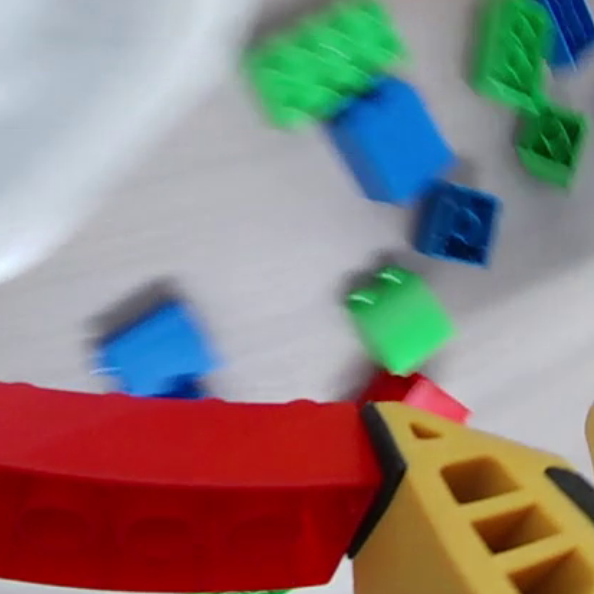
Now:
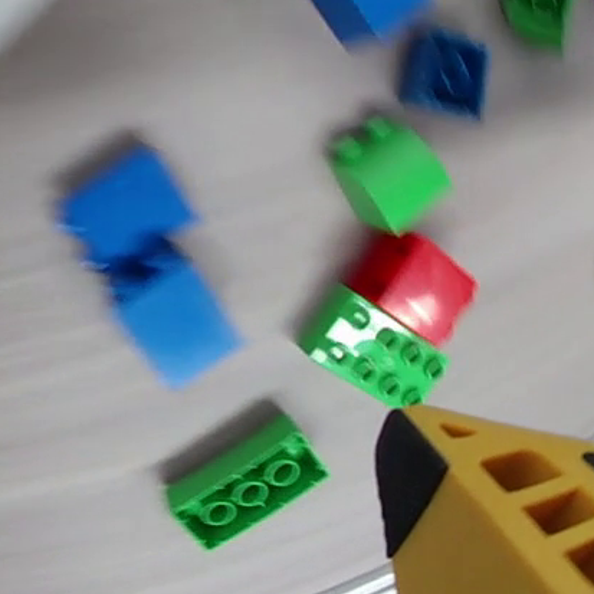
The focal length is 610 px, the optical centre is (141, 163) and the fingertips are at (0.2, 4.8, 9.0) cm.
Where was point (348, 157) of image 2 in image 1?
[363, 303]
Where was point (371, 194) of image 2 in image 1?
[381, 341]
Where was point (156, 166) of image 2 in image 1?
[185, 319]
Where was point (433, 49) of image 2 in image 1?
[449, 206]
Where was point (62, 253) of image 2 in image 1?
[97, 387]
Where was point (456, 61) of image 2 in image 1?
[468, 215]
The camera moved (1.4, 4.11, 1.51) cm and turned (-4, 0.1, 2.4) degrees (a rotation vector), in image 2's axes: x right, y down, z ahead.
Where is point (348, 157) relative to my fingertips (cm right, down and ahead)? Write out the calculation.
Match in image 1: (363, 303)
Lens distortion: too large to triangulate
Depth by eye: about 22.2 cm
Right of the camera: about 7.9 cm
Down from the camera: about -0.2 cm
From the fingertips = (right, down, depth) - fingertips = (7.9, -0.2, 22.2) - (0.2, 4.8, 9.0) = (7.7, -5.0, 13.2) cm
Would the fingertips close on that exact spot? no
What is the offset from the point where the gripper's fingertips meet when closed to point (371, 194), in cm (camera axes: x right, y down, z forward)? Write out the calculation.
Match in image 1: (381, 341)
Lens distortion: too large to triangulate
Depth by eye: about 20.9 cm
Right of the camera: about 8.3 cm
Down from the camera: about 1.1 cm
From the fingertips = (right, down, depth) - fingertips = (8.3, 1.1, 20.9) - (0.2, 4.8, 9.0) = (8.1, -3.7, 11.9) cm
Would the fingertips close on that exact spot? no
